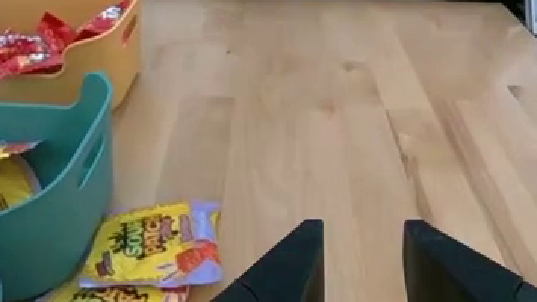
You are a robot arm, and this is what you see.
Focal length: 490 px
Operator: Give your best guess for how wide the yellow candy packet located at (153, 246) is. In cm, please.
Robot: My estimate is 7.3 cm.
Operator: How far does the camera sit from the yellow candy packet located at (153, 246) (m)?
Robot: The camera is 0.296 m from the yellow candy packet located at (153, 246).
